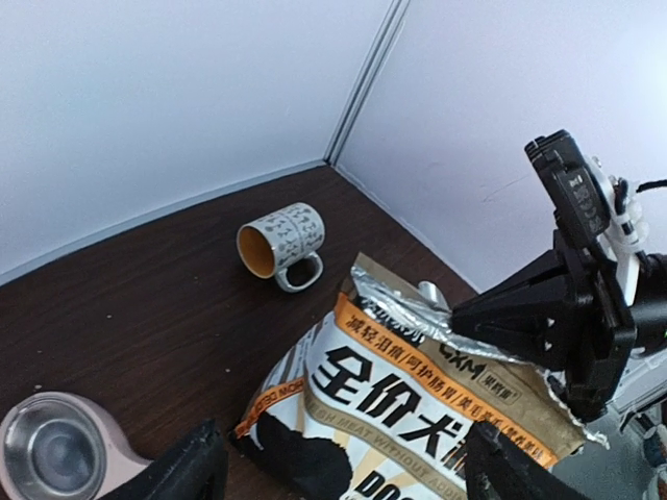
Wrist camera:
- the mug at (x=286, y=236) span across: 13 centimetres.
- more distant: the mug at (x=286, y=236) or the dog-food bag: The mug.
